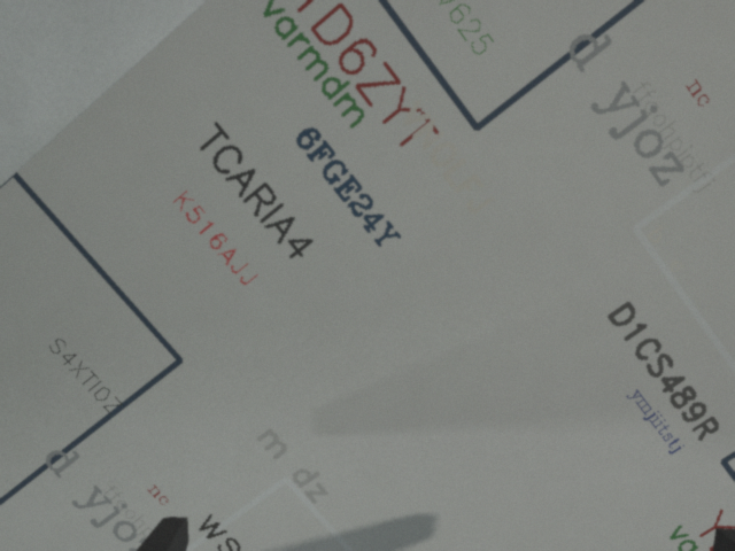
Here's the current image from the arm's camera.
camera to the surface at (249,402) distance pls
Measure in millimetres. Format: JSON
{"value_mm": 143}

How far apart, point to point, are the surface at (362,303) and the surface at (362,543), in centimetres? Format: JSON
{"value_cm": 5.8}

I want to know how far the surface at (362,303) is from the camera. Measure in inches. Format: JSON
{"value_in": 5.4}

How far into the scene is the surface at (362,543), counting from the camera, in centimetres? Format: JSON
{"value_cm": 15.1}

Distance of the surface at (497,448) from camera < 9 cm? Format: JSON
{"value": false}

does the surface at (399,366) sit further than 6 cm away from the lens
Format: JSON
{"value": true}

